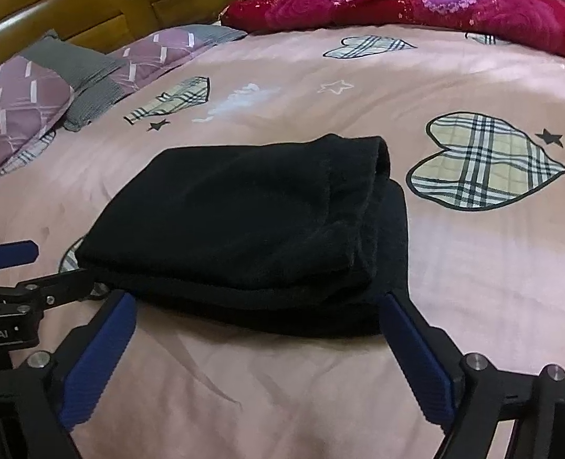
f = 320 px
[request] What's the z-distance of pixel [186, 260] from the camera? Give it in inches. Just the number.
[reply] 8.1
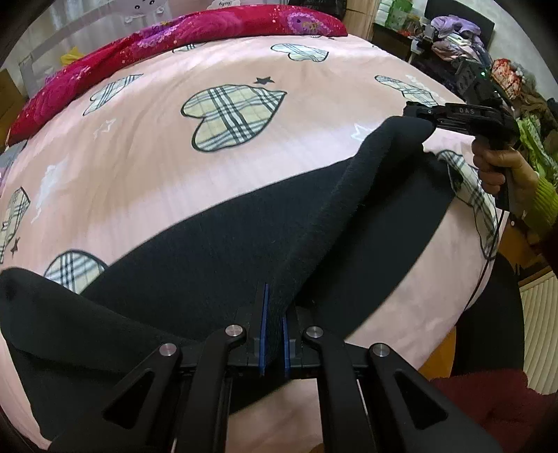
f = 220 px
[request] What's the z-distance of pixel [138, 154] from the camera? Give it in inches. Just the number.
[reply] 11.2
